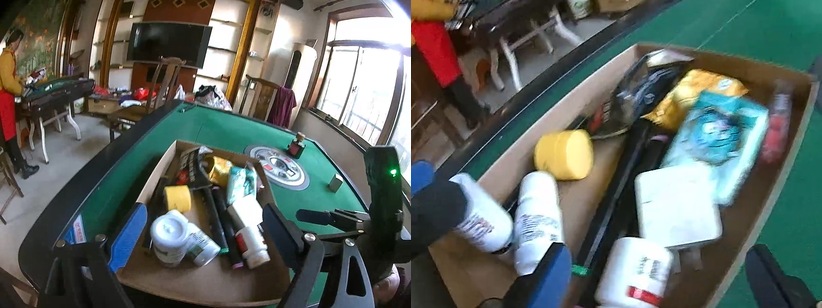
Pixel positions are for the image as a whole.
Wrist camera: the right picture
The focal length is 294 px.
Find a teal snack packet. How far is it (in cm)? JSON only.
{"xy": [717, 141], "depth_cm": 19.8}
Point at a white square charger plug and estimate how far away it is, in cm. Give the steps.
Location: (676, 208)
Edge pixels: (669, 166), (683, 245)
Apparent size = sqrt((683 - 669)**2 + (245 - 166)**2) = 80 px
Actual size ~ 4.9 cm
Distance from the camera = focal length * actual size / apparent size = 294 * 4.9 / 80 = 18.0 cm
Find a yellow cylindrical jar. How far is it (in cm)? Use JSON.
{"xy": [564, 155], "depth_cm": 21.0}
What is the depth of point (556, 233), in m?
0.183
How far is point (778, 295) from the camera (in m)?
0.078
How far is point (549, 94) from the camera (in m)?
0.353
